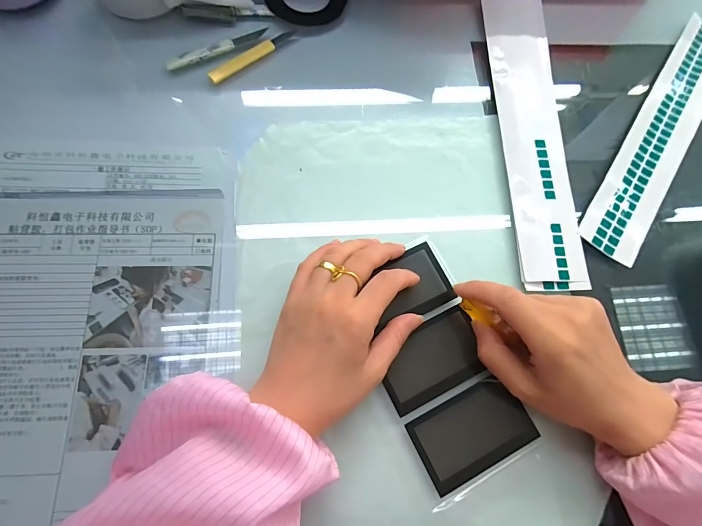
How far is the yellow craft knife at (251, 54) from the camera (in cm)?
34.3
